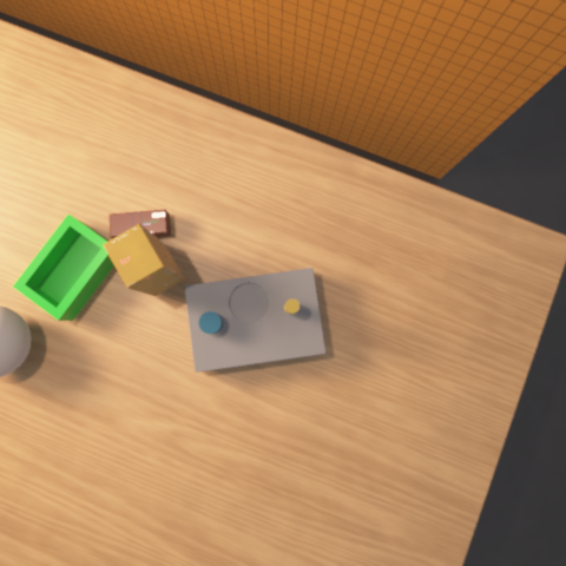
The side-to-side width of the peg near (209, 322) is 20 mm.
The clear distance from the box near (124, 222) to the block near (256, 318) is 55 mm.
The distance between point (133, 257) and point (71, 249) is 122 mm.
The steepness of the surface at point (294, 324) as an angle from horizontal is 0°.
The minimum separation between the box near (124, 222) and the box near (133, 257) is 7 mm.
